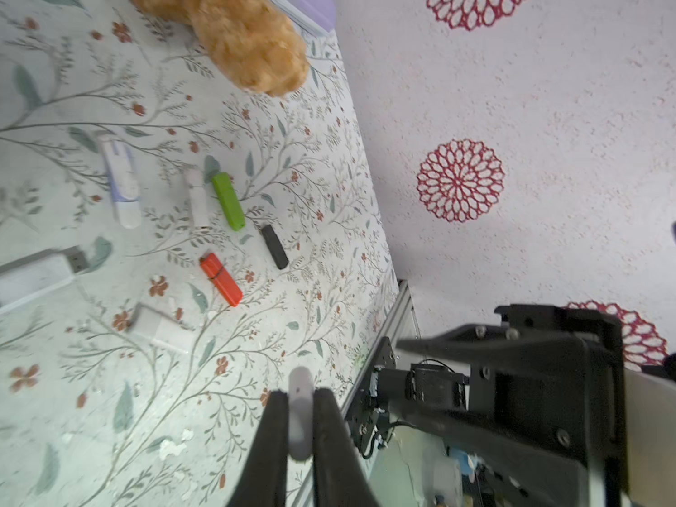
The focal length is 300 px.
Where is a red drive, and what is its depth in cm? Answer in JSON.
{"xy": [218, 275], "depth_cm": 30.0}
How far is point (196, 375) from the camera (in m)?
0.274
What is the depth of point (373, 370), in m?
0.542
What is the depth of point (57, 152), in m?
0.211
